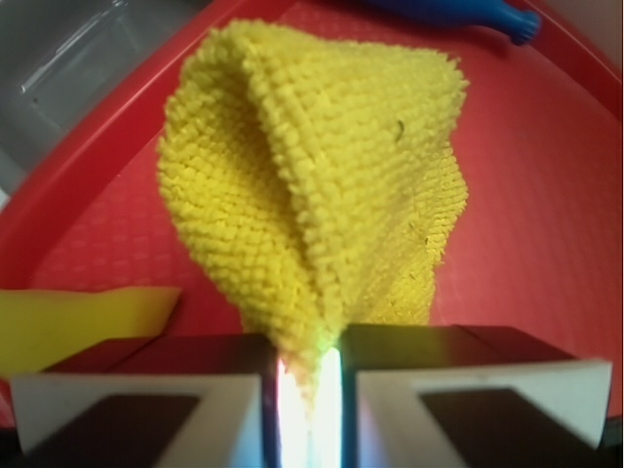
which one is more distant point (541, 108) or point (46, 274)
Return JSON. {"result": "point (541, 108)"}
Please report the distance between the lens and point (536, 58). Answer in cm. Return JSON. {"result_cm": 15.9}
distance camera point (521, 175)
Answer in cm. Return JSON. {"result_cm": 14.3}
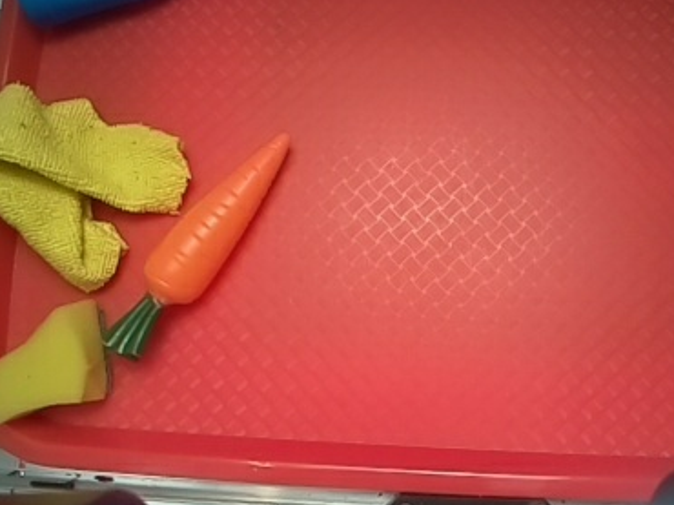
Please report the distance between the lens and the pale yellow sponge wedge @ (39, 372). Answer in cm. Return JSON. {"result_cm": 27.3}
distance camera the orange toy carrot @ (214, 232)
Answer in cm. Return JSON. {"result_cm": 28.5}
